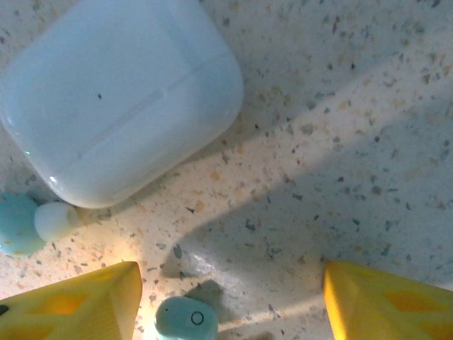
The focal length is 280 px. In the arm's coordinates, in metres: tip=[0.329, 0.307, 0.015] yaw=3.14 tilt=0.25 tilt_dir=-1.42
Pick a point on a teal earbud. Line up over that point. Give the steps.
Teal earbud: pixel (185, 319)
Going straight down, the gripper lands at: (231, 272)
Error right in the image ≈ -0.014 m
Error up in the image ≈ -0.010 m
Image right, in the arm's axes = (cos(yaw), sin(yaw)) = (cos(3.14), sin(3.14)) = (-1.000, 0.002)
Image up, in the arm's axes = (-sin(yaw), cos(yaw)) = (-0.002, -1.000)
Move = error right * image right + error up * image up = -0.014 * (-1.000, 0.002) + (-0.010) * (-0.002, -1.000) = (0.014, 0.010) m
New position = tip + move = (0.329, 0.307) + (0.014, 0.010) = (0.343, 0.317) m
Length of the move = sqrt(0.014^2 + 0.010^2) = 0.017 m
Already lined up (within 0.02 m)? 0.017 < 0.02, so yes
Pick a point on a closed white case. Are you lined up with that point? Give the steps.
Closed white case: pixel (120, 92)
Going straight down, the gripper lands at: (231, 272)
Error right in the image ≈ -0.023 m
Error up in the image ≈ 0.059 m
Image right, in the arm's axes = (cos(yaw), sin(yaw)) = (cos(3.14), sin(3.14)) = (-1.000, 0.002)
Image up, in the arm's axes = (-sin(yaw), cos(yaw)) = (-0.002, -1.000)
Move = error right * image right + error up * image up = -0.023 * (-1.000, 0.002) + 0.059 * (-0.002, -1.000) = (0.023, -0.059) m
New position = tip + move = (0.329, 0.307) + (0.023, -0.059) = (0.352, 0.248) m
Length of the move = sqrt(0.023^2 + (-0.059)^2) = 0.063 m
Lined up (within 0.02 m)? 0.063 >= 0.02, so no
